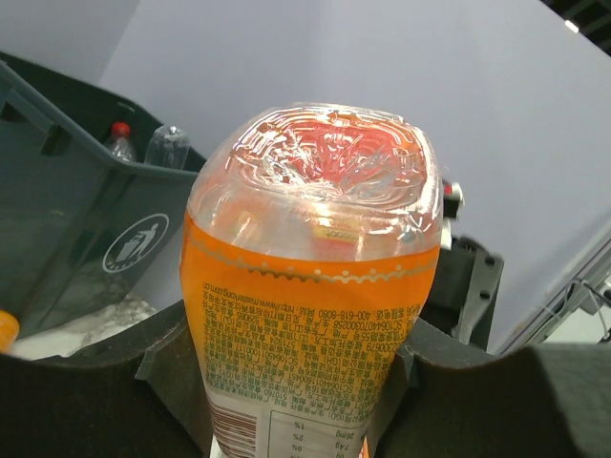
[request] What is the lateral distance, with direction, from the gripper tips to the bin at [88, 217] in mm?
[reply] Maybe 275 millimeters left.
[request] How far do the fingertips need to slide left or right to match up with the bottle at [312, 218] in mm?
[reply] It comes to 8 millimeters right.
[request] How far in front of the tool tip does the bin sit along the approach axis, ignoring sideways offset in mm?
[reply] 241 millimeters more.
